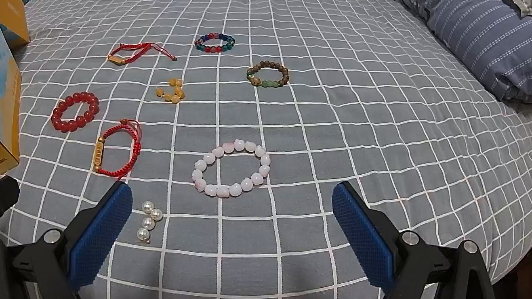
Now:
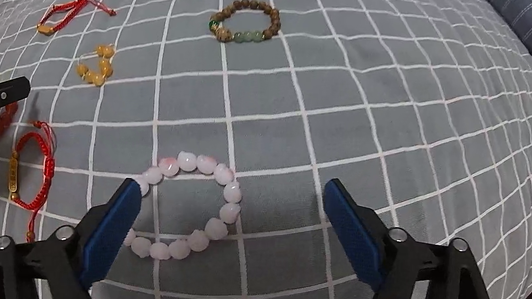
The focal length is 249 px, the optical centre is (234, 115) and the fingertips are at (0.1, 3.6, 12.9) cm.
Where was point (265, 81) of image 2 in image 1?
[280, 108]
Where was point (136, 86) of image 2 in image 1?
[203, 105]
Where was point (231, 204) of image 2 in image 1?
[265, 166]
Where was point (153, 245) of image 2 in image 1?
[218, 188]
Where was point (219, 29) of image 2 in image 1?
[253, 78]
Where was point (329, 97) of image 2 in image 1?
[317, 118]
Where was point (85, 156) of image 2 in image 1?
[168, 142]
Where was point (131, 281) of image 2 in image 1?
[202, 212]
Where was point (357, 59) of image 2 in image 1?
[335, 99]
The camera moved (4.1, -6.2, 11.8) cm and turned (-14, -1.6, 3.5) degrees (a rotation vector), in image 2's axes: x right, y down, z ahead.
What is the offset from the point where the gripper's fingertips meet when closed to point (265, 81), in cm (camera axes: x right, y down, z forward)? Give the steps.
Match in image 1: (280, 108)
Lens distortion: small
Corrected for the turn = (280, 108) rotated by (14, 1.6, -3.5) degrees = (287, 42)
Shift in y = 42 - 81 = -39 px
Pixels from centre = 42 - 115 = -73 px
Depth = (focal length * move down - pixels from centre * move ahead) / shift = (249 * (-6.2) - (-73) * 11.8) / (-39) = (-1543.8 - (-861.4)) / (-39) = -682.4 / (-39) = 17.5 cm
Right of the camera = (x - centre x) * depth / focal length = (265 - 234) * 17.5 / 249 = 2.2 cm
Down from the camera = (y - centre y) * depth / focal length = (81 - 115) * 17.5 / 249 = -2.4 cm
Offset = (right, down, depth) - fingertips = (2.2, -2.4, 17.5) - (0.1, 3.6, 12.9) = (2.1, -6.0, 4.6) cm
Is that point where the fingertips would close? no
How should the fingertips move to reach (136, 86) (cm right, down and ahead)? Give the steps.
Match in image 1: (203, 105)
Lens distortion: too large to triangulate
Depth ~ 17.8 cm
Right of the camera ~ -7.4 cm
Down from the camera ~ -2.2 cm
Offset = (right, down, depth) - fingertips = (-7.4, -2.2, 17.8) - (0.1, 3.6, 12.9) = (-7.5, -5.8, 4.9) cm
Is that point where the fingertips would close? no
